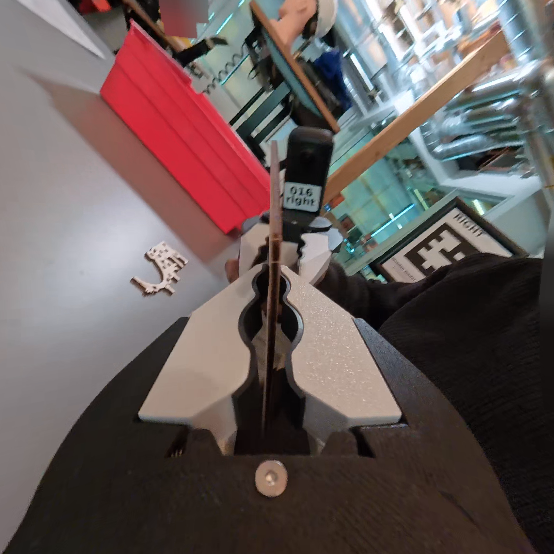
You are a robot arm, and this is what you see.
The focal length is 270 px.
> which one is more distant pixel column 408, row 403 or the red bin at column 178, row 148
the red bin at column 178, row 148
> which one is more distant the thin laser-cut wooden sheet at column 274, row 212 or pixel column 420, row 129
pixel column 420, row 129
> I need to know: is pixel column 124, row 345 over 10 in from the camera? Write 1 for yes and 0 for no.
0
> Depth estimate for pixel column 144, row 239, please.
26.9 cm
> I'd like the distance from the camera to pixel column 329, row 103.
165.5 cm
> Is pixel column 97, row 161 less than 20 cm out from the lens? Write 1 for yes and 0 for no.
0
